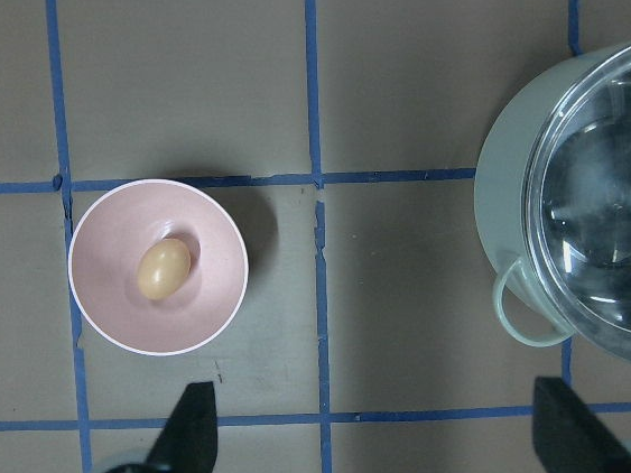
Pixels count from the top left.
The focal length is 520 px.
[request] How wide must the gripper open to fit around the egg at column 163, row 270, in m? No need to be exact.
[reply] I'd estimate 0.06 m.
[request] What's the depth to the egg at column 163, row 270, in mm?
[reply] Around 465 mm.
